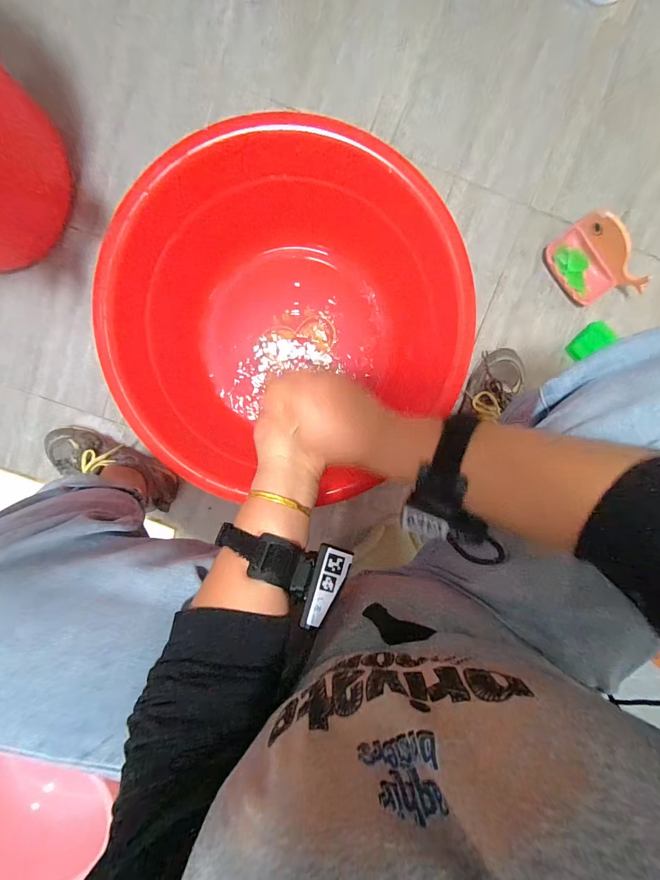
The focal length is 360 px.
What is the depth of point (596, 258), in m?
0.552
